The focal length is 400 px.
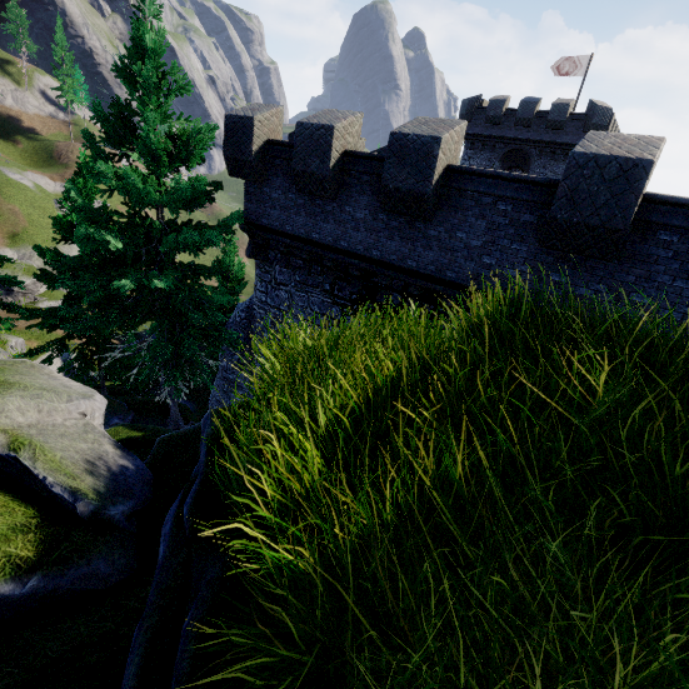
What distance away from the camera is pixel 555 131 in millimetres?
31656

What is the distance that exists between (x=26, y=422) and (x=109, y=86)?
328 ft

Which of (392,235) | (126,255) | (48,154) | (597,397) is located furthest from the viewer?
(48,154)

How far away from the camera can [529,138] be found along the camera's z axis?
32.8 metres

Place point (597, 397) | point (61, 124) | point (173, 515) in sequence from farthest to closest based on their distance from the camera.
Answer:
point (61, 124) → point (173, 515) → point (597, 397)

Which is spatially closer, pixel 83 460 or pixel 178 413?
pixel 83 460

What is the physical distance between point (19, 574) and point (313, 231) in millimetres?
10449

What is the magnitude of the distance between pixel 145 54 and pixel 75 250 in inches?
1757

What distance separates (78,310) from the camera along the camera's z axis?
40.9 feet

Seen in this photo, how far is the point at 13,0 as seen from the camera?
203 ft

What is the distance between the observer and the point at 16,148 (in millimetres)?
60113

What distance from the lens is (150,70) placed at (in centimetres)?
1011

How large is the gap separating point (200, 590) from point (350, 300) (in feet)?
34.5

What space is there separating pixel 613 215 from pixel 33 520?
30.5 feet

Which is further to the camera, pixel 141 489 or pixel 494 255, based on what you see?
pixel 494 255

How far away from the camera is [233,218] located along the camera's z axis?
12573 millimetres

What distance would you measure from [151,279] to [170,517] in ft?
30.6

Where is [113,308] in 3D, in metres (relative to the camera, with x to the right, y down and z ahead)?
(-7.26, -1.17, 12.65)

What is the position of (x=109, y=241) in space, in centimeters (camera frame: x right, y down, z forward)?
(-623, -274, 1066)

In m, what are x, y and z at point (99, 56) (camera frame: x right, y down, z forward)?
(-47.01, -55.35, 76.86)

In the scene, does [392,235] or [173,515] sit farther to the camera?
[392,235]

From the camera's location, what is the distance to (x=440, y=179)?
9297 millimetres

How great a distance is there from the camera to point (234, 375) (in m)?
16.8
